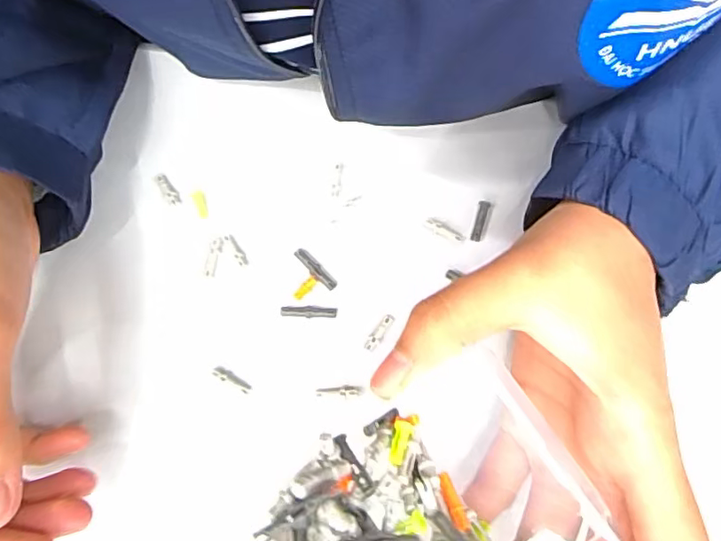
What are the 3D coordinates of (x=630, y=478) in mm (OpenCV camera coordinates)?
(77, 59, 161)

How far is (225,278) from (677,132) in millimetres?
190

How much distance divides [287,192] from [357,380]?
0.094 meters

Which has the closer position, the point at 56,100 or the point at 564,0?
the point at 564,0

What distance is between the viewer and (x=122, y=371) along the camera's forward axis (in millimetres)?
252

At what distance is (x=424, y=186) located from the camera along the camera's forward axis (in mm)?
270

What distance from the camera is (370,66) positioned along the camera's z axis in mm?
184

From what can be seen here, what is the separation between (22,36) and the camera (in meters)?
0.223

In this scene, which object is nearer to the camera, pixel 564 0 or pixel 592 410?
pixel 564 0

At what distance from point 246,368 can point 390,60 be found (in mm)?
142

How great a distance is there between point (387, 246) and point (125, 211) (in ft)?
0.416

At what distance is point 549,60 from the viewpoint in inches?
6.83

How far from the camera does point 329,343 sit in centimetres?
24.9

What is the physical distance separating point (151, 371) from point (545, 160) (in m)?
0.207

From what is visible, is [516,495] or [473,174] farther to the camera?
[473,174]

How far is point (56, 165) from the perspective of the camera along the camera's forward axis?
224mm

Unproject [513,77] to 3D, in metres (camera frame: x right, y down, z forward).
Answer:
(0.051, -0.064, 0.186)

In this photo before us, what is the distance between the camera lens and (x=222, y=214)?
0.866ft

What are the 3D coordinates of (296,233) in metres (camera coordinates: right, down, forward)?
(-0.030, -0.017, 0.262)

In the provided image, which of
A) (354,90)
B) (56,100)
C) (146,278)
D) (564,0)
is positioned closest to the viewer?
(564,0)

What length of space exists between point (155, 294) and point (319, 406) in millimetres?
94

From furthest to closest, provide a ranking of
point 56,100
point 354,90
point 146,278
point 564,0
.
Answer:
point 146,278, point 56,100, point 354,90, point 564,0

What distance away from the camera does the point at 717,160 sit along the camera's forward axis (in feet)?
0.645
